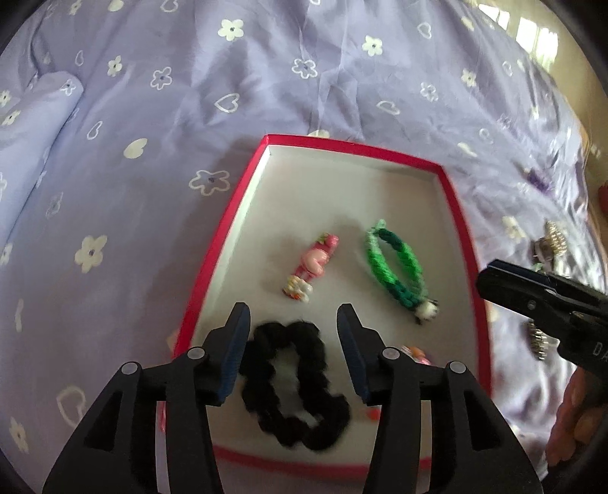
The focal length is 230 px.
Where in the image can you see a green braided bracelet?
(395, 266)

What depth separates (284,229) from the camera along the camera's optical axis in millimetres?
200

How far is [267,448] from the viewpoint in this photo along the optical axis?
105 millimetres

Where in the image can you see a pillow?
(34, 125)

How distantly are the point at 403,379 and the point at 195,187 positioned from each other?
0.225m

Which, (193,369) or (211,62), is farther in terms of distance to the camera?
(211,62)

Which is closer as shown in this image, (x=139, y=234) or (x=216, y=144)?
(x=139, y=234)

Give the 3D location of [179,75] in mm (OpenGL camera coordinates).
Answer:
(-182, 279, -264)

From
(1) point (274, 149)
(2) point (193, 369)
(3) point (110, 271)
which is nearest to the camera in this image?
(2) point (193, 369)

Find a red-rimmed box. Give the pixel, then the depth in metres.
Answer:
(464, 228), 0.178 metres

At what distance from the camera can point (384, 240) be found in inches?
7.46

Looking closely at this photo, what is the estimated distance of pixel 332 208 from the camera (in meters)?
0.215

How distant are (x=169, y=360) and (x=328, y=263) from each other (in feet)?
0.456

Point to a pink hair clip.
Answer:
(314, 266)

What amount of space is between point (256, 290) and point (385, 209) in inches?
5.67

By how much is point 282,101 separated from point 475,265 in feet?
1.017

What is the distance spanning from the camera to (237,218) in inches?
7.64

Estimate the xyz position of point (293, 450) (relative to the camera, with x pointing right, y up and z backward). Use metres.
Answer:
(0.000, -0.123, -0.105)

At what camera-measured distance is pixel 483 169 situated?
10.02 inches

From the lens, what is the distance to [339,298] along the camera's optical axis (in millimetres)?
167

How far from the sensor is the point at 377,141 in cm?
27.1

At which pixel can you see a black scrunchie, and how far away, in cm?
(293, 384), 12.9 cm
